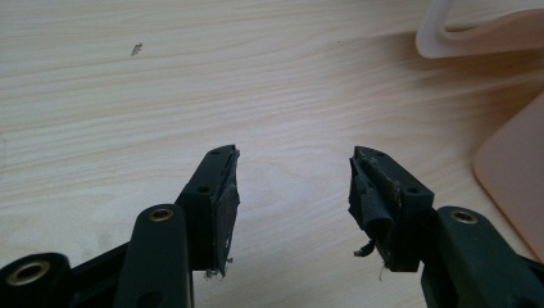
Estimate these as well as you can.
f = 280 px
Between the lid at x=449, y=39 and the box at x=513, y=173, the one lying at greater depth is the lid.
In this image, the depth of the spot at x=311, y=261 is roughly 14cm.
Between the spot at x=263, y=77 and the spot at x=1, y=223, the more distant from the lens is the spot at x=263, y=77.
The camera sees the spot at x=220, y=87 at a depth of 20cm.
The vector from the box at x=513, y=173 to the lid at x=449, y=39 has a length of 11cm.
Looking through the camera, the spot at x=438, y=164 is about 18cm away.
